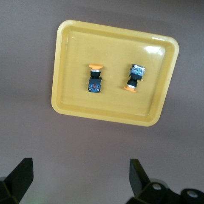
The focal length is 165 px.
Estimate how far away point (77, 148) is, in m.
0.568
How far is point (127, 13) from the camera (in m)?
0.446
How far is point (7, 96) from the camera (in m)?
0.516
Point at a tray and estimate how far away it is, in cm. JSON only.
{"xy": [68, 111], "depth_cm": 50.3}
